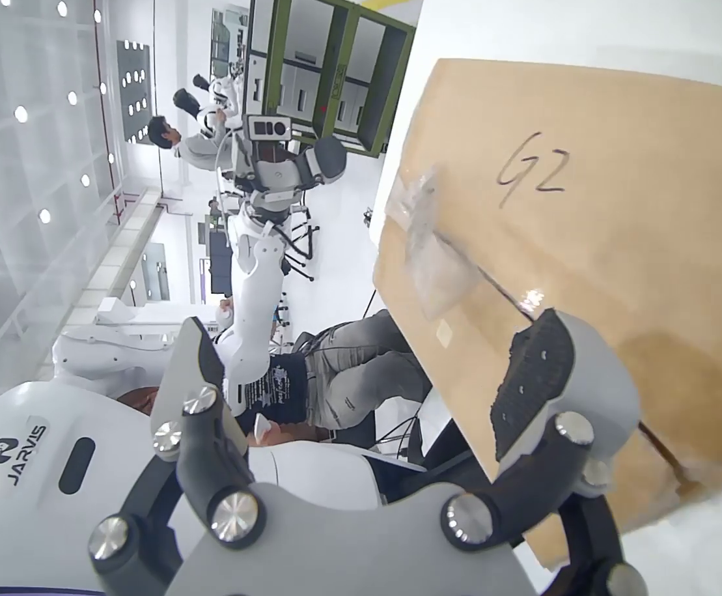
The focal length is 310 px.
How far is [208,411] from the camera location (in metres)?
0.079

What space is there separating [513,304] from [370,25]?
6.800ft

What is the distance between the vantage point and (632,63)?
24.9 cm

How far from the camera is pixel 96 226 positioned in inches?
192.76

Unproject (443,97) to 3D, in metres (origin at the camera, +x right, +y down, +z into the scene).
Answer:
(0.065, -0.160, 0.244)

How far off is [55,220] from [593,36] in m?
6.040

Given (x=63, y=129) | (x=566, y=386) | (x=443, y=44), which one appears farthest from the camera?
(x=63, y=129)

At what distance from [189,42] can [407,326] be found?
22.448 ft

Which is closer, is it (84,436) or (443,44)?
(84,436)

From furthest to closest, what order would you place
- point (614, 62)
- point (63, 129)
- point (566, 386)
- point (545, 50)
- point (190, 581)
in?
point (63, 129)
point (545, 50)
point (614, 62)
point (566, 386)
point (190, 581)

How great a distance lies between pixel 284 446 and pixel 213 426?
0.549 meters

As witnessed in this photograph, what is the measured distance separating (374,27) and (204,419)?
7.157 ft

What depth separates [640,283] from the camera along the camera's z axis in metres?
0.121

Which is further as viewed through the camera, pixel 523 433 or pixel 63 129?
pixel 63 129

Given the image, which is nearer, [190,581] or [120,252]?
[190,581]

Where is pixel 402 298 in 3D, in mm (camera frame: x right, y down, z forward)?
(40, 1, 322)

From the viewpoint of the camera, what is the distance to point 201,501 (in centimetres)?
6.0

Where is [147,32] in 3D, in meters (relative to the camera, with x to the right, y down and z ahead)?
(-3.479, -4.321, 4.777)

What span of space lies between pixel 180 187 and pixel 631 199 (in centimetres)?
682.8

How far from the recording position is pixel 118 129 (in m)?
5.236

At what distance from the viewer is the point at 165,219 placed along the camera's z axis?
544.4 cm

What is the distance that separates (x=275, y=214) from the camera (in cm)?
45.9

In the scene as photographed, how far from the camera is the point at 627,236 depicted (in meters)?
0.125
